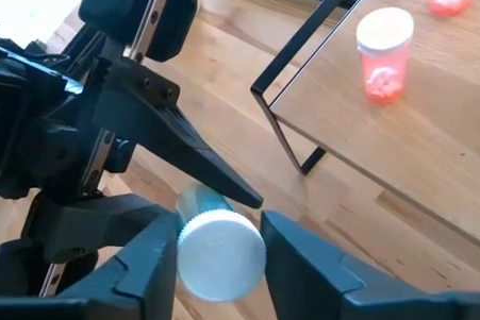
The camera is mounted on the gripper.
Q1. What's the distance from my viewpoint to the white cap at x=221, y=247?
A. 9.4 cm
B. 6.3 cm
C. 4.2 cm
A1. A

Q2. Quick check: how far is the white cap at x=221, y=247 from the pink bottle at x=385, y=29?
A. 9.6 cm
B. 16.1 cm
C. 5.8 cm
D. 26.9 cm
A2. B

